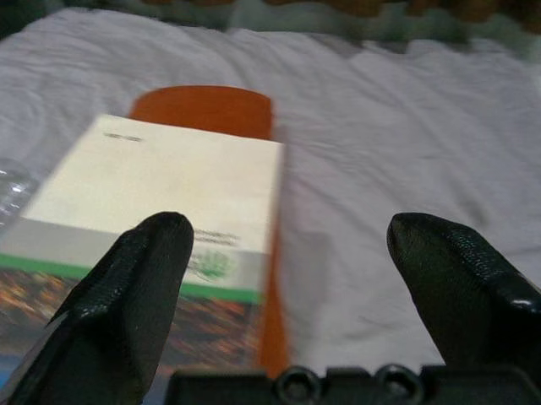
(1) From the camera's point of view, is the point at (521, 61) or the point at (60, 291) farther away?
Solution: the point at (521, 61)
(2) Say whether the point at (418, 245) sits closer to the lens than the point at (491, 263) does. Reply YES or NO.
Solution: NO
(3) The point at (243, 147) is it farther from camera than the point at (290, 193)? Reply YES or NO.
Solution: NO
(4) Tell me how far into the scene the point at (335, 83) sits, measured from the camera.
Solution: about 75.1 centimeters
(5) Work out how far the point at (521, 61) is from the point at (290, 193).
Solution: about 74.7 centimeters
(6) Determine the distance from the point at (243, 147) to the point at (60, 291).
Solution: about 20.0 centimeters
